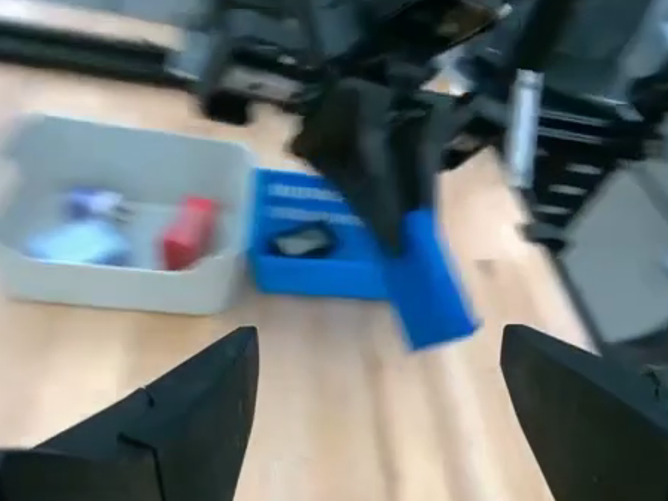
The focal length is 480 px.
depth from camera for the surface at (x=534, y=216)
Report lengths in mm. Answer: Around 590mm
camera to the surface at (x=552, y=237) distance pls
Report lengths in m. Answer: Around 0.561m
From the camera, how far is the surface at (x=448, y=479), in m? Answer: Around 0.344m
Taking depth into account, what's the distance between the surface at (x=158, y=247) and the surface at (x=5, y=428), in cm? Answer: Around 16.0cm
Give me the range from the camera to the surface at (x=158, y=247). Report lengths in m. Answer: Around 0.389m
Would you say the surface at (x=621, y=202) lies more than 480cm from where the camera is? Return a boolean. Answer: False
